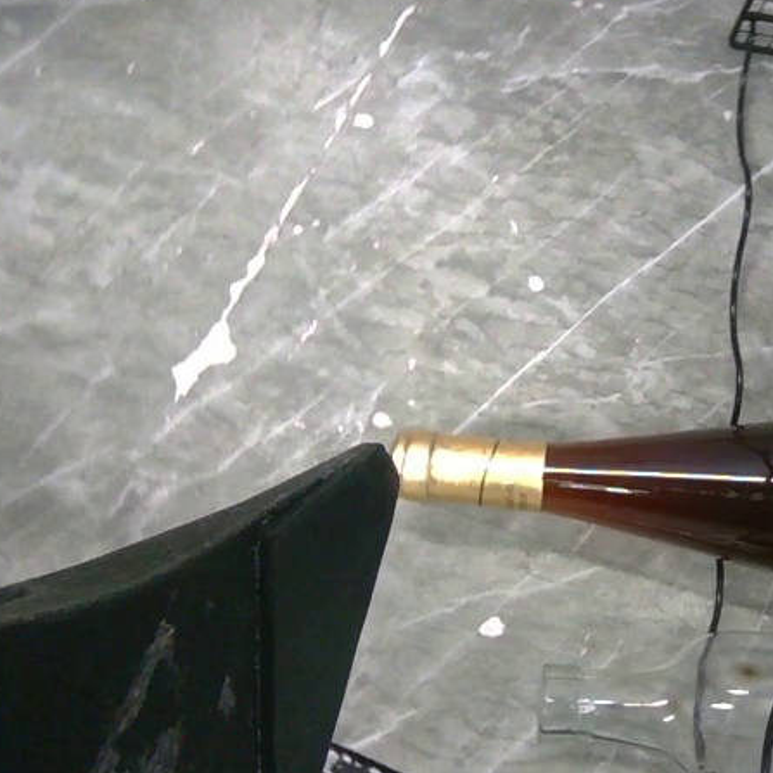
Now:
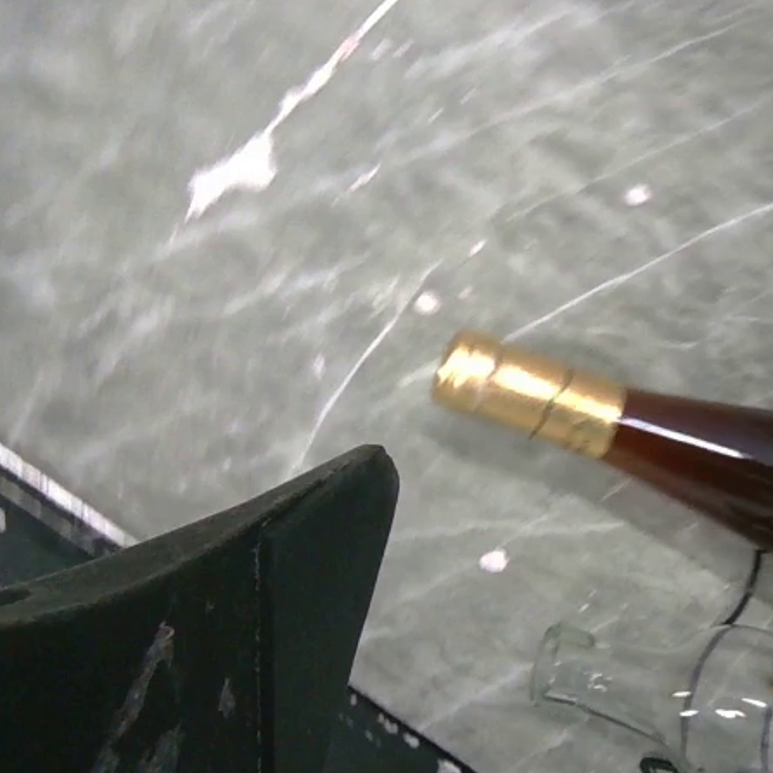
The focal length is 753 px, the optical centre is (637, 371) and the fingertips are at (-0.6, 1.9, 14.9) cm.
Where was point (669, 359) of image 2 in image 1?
[600, 412]
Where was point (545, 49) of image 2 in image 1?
[431, 188]
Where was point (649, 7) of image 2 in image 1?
[507, 132]
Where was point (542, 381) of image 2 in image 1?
[473, 452]
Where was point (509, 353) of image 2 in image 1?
[449, 438]
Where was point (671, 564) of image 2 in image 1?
[653, 594]
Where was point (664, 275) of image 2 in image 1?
[578, 343]
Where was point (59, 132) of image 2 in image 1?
[67, 364]
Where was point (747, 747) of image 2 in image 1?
[754, 748]
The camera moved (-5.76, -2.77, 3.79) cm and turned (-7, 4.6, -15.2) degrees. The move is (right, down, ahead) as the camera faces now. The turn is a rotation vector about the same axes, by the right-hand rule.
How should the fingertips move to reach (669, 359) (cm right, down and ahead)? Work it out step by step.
Same point in image 1: (600, 412)
Lens distortion: small
With the camera's turn undone = (600, 412) rotated by (7, -4.6, 15.2) degrees = (542, 302)
Shift in x = 542 - 669 = -127 px
Pixels from centre = 542 - 637 = -95 px
Depth = (focal length · move right - pixels from centre · move ahead) / shift = (753 · (-5.76) - (-95) · 3.79) / (-127) = (-4337.28 - (-360.05)) / (-127) = -3977.23 / (-127) = 31.3 cm
Right of the camera = (x - centre x) · depth / focal length = (669 - 637) · 31.3 / 753 = 1.3 cm
Down from the camera = (y - centre y) · depth / focal length = (359 - 371) · 31.3 / 753 = -0.5 cm
Offset = (right, down, depth) - fingertips = (1.3, -0.5, 31.3) - (-0.6, 1.9, 14.9) = (1.9, -2.4, 16.4) cm
Between the fingers? no
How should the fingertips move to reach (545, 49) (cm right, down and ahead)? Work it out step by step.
Same point in image 1: (431, 188)
Lens distortion: small
With the camera's turn undone = (431, 188) rotated by (7, -4.6, 15.2) degrees = (427, 22)
Shift in x = 427 - 545 = -118 px
Pixels from centre = 427 - 637 = -210 px
Depth = (focal length · move right - pixels from centre · move ahead) / shift = (753 · (-5.76) - (-210) · 3.79) / (-118) = (-4337.28 - (-795.9)) / (-118) = -3541.38 / (-118) = 30.0 cm
Right of the camera = (x - centre x) · depth / focal length = (545 - 637) · 30.0 / 753 = -3.7 cm
Down from the camera = (y - centre y) · depth / focal length = (49 - 371) · 30.0 / 753 = -12.8 cm
Offset = (right, down, depth) - fingertips = (-3.7, -12.8, 30.0) - (-0.6, 1.9, 14.9) = (-3.1, -14.7, 15.1) cm
Between the fingers? no
